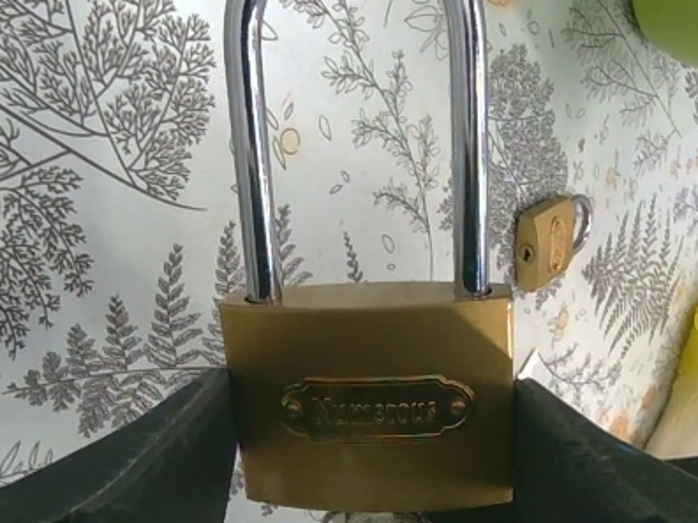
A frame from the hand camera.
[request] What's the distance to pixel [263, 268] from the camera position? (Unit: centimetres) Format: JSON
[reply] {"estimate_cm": 13.6}
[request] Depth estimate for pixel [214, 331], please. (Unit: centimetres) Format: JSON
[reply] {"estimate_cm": 20.0}
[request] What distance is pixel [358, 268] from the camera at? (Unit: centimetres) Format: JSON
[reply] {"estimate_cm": 23.8}
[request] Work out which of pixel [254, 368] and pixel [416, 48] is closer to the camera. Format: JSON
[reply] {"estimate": "pixel [254, 368]"}
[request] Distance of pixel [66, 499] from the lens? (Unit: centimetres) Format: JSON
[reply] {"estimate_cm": 8.0}
